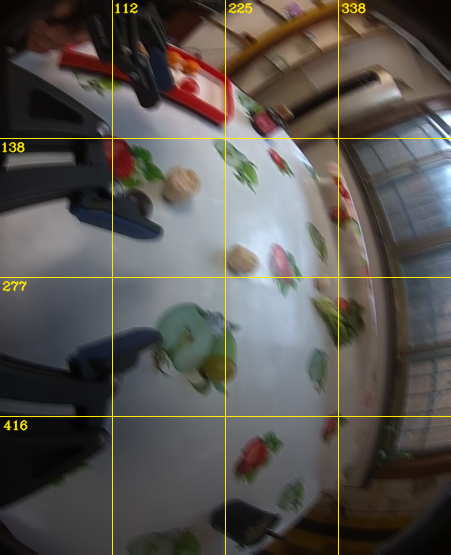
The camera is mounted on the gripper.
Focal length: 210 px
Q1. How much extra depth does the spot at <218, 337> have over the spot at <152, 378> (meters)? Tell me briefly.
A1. Just about 0.048 m.

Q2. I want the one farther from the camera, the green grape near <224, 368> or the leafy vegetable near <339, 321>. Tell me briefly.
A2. the leafy vegetable

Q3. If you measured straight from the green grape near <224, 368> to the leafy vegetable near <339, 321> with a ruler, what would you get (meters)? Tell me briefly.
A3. 0.302 m

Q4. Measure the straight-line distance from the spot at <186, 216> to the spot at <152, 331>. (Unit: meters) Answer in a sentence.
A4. They're about 0.128 m apart.

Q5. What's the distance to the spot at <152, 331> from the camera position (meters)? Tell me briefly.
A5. About 0.116 m.

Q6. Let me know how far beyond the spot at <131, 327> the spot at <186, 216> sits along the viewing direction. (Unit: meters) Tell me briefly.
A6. About 0.054 m.

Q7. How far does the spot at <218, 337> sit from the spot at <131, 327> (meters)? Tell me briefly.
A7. Best guess: 0.085 m.

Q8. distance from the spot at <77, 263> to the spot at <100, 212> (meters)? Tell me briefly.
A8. Roughly 0.083 m.

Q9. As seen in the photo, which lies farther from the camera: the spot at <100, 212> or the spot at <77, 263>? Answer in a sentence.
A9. The spot at <77, 263> is the more distant one.

